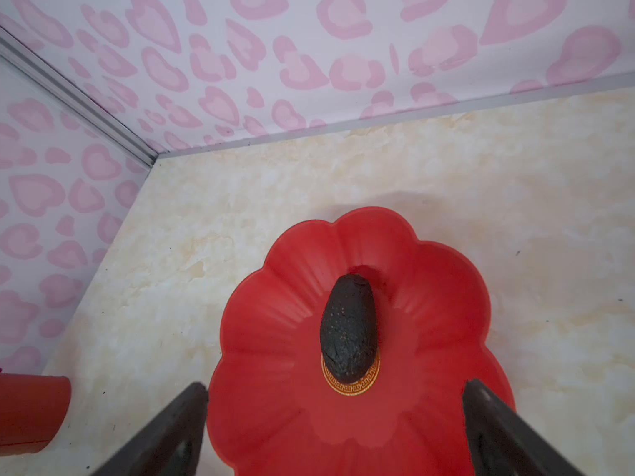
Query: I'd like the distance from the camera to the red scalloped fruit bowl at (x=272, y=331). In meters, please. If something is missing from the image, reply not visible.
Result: 0.300 m
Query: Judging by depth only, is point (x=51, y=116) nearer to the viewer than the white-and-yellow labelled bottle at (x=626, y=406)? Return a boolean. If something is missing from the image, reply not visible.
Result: not visible
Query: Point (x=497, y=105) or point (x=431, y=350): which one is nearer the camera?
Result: point (x=431, y=350)
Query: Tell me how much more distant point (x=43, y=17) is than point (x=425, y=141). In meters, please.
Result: 0.101 m
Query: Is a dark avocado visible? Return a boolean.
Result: true
